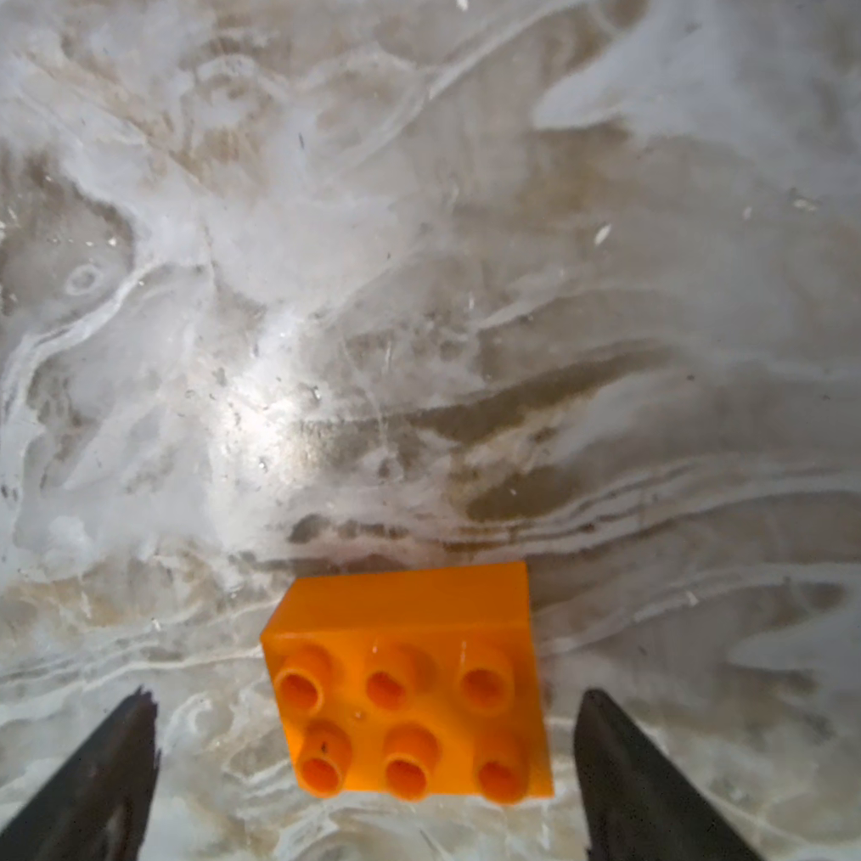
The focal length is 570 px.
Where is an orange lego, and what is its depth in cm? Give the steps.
Position in the image: (397, 656)
Opposite edges: (278, 700), (539, 681)
Apparent span = √((539 − 278)² + (700 − 681)²) = 262 px
Real span ≈ 4.6 cm
Distance = focal length × real span / apparent span = 570 × 4.6 / 262 = 10.0 cm
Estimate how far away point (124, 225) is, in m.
0.111
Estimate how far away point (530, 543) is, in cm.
10.6
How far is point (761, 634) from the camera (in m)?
0.100
